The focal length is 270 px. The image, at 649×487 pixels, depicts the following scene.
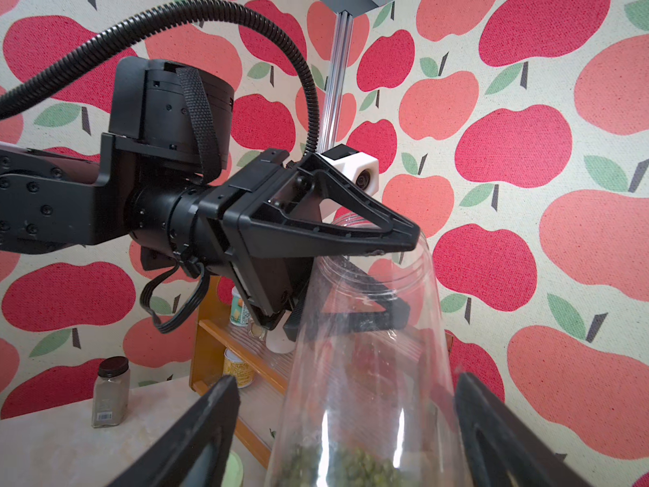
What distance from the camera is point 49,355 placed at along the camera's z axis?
0.589 metres

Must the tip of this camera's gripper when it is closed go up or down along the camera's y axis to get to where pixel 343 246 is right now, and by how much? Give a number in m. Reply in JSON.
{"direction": "up", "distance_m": 0.047}

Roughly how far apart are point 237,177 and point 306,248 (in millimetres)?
55

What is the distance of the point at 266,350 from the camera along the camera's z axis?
21.84 inches

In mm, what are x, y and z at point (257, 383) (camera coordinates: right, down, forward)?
(-158, 313, 679)

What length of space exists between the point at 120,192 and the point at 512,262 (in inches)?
21.05

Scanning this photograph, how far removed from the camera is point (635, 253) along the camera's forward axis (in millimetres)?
340

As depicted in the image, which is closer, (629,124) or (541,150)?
(629,124)

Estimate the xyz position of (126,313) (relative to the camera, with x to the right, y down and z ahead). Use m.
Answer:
(-0.439, 0.145, 0.646)

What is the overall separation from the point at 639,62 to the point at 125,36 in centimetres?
59.6

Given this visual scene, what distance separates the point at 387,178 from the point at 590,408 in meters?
0.535

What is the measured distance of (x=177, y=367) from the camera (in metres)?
0.733

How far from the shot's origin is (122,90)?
163mm

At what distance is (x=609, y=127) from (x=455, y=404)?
0.508 m

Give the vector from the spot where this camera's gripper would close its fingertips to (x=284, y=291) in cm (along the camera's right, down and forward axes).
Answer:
(-3.0, -2.2, 6.3)

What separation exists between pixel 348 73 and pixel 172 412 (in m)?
0.917

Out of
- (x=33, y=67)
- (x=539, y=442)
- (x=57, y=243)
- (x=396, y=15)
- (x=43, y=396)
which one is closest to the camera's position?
(x=539, y=442)

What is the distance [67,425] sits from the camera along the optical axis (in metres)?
0.533

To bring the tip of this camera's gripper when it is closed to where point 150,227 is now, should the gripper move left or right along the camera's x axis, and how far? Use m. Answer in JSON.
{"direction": "left", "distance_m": 0.119}

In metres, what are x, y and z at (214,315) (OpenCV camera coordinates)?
(-0.242, 0.148, 0.629)

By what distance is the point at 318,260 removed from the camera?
137 millimetres

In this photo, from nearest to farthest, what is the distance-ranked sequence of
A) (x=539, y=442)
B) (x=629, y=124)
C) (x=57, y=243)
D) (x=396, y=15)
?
(x=539, y=442) < (x=57, y=243) < (x=629, y=124) < (x=396, y=15)

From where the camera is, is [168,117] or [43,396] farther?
[43,396]

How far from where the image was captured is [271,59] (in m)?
0.710

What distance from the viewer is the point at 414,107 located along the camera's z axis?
62.8cm

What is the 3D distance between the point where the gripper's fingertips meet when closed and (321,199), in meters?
0.095

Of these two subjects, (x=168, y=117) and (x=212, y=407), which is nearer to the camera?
(x=212, y=407)
